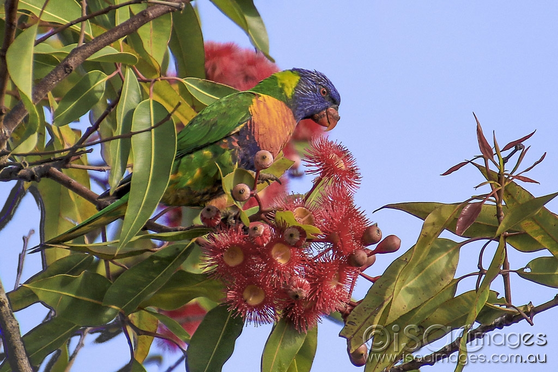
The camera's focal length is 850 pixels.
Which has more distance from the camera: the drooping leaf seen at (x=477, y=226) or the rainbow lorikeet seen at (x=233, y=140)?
the rainbow lorikeet
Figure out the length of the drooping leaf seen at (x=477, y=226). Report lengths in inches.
4.6 inches
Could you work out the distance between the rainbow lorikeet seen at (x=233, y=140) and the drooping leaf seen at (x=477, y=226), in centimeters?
21.9 centimeters
